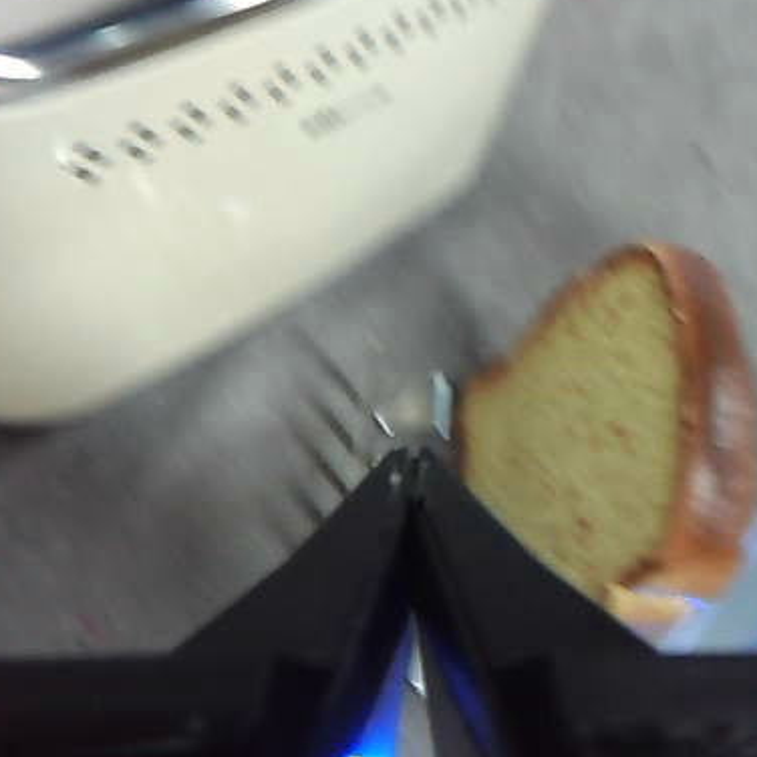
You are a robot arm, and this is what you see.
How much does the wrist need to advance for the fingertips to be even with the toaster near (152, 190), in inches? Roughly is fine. 4 inches.
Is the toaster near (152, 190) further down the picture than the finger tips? No.
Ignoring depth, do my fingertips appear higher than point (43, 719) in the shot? Yes.
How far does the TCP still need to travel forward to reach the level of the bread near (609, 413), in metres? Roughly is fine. 0.11 metres.
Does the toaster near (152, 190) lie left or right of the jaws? Left.
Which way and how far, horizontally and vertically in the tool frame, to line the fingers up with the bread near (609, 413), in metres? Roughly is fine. 0.05 metres to the right and 0.05 metres down.
